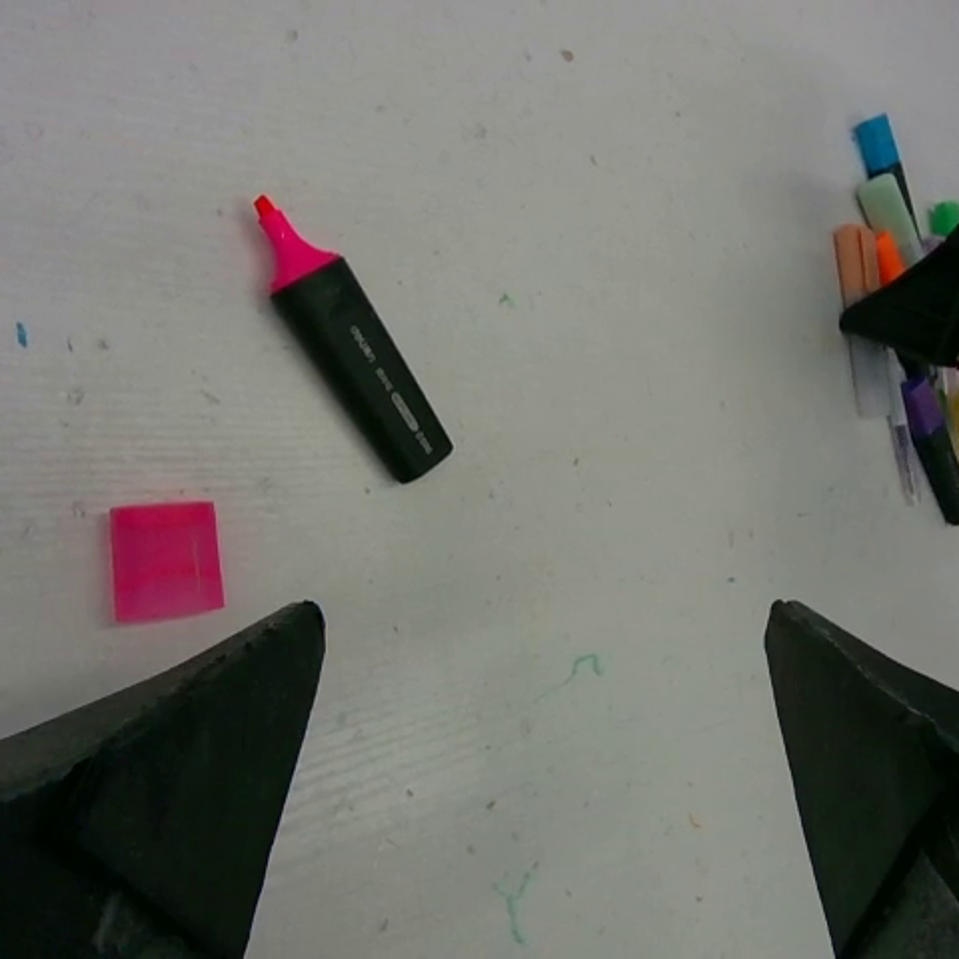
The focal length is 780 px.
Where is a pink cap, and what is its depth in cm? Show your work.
Pixel: (166, 560)
Opposite edges: (161, 503), (170, 617)
Apparent span = √((170 − 161)² + (617 − 503)²) = 114 px
Physical span ≈ 3.0 cm
Depth = focal length × physical span ÷ apparent span = 780 × 3.0 ÷ 114 = 20.5 cm
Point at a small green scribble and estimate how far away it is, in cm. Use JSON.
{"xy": [512, 898], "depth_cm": 27.8}
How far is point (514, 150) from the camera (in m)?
0.317
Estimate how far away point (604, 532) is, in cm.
32.6
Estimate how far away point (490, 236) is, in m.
0.304
